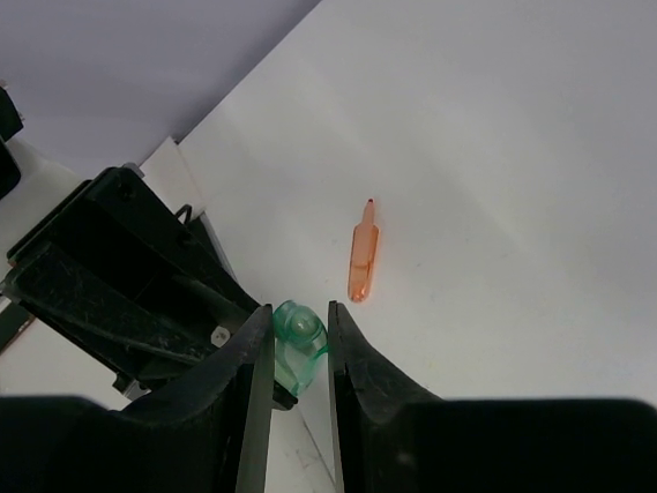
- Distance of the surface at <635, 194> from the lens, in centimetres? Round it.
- approx. 38 cm
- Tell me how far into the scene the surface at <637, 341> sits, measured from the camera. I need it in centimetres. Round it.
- approx. 35 cm
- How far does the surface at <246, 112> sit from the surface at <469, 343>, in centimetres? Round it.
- approx. 45 cm
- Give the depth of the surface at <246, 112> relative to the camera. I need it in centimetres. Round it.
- approx. 67 cm
